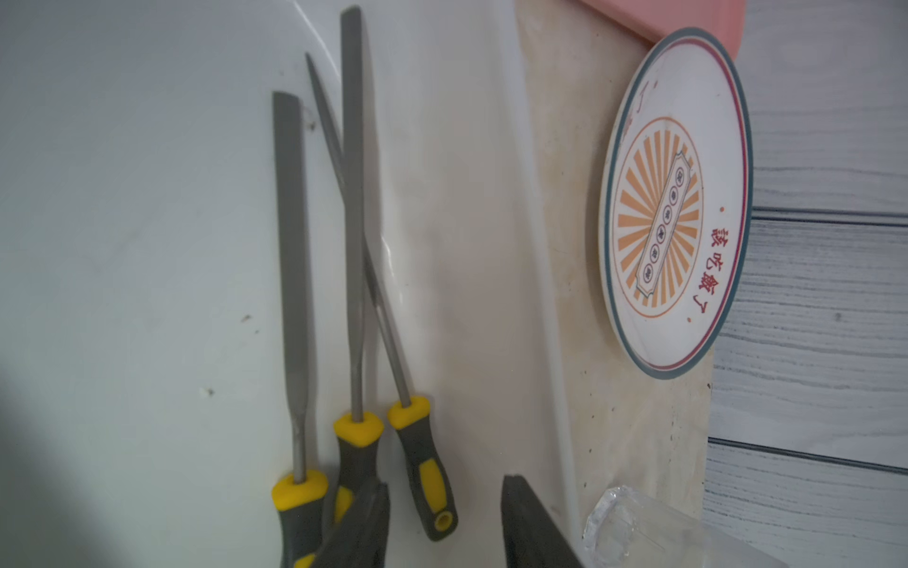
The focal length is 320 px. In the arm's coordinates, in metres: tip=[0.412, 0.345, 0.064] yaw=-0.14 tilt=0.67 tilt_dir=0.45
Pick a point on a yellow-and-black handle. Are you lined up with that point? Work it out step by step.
Yellow-and-black handle: pixel (430, 486)
Where the gripper would land if it went straight down: (408, 433)
Offset right in the image ≈ 0.008 m
Offset up in the image ≈ -0.020 m
Image right, in the arm's axes = (cos(yaw), sin(yaw)) = (cos(-0.14), sin(-0.14)) = (0.990, -0.140)
Image up, in the arm's axes = (-sin(yaw), cos(yaw)) = (0.140, 0.990)
Move = offset right × image right + offset up × image up = 0.008 × (0.990, -0.140) + (-0.020) × (0.140, 0.990) = (0.005, -0.021) m
Goal = tip + move = (0.412, 0.345) + (0.005, -0.021) = (0.417, 0.324) m
Distance to move = √(0.005² + (-0.021)²) = 0.022 m
Lined up (within 0.02 m)? 0.022 ≥ 0.02, so no
